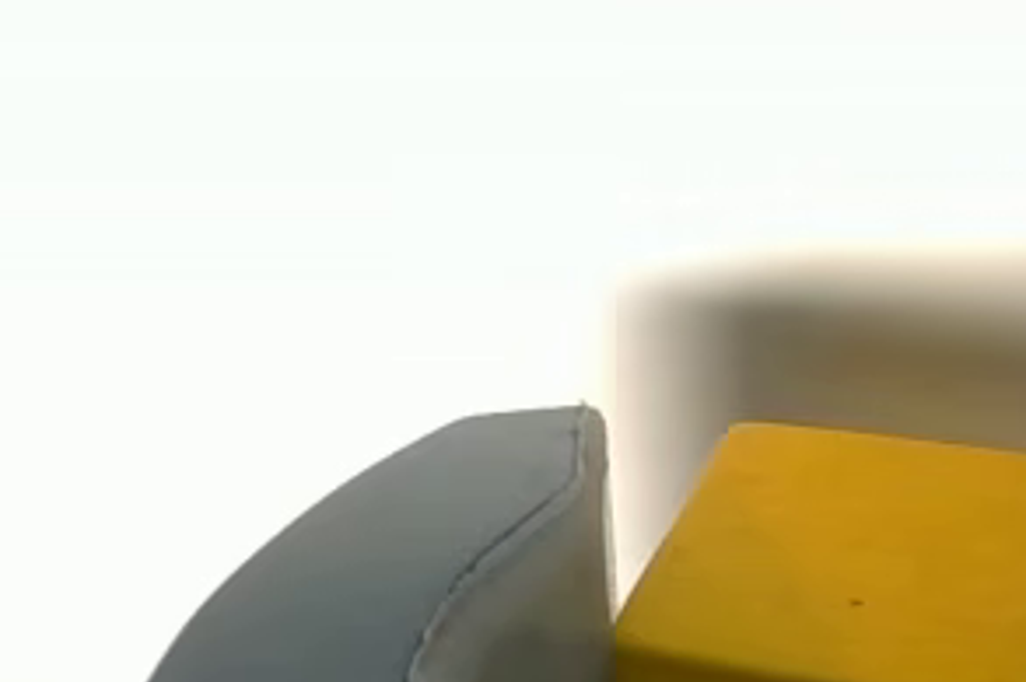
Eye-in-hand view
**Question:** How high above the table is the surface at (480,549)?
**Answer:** About 73 millimeters.

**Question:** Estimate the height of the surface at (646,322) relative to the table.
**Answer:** About 0 millimeters.

